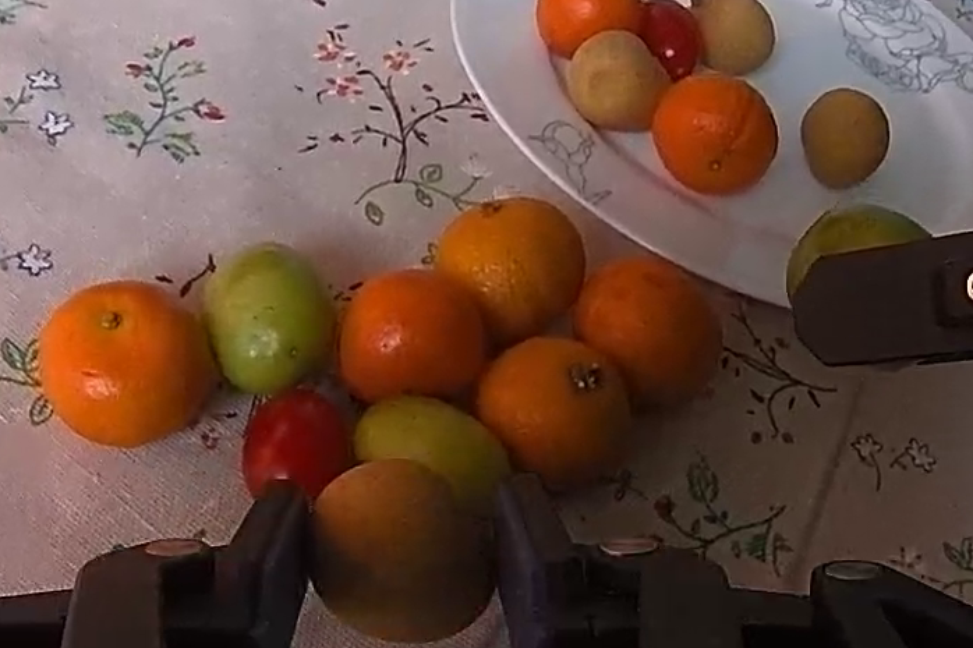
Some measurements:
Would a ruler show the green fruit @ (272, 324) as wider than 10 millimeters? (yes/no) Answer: Yes.
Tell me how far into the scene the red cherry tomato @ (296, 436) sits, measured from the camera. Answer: 18.6 centimeters.
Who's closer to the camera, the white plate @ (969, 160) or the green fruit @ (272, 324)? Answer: The green fruit.
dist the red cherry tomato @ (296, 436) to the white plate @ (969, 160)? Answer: 24.3 centimeters.
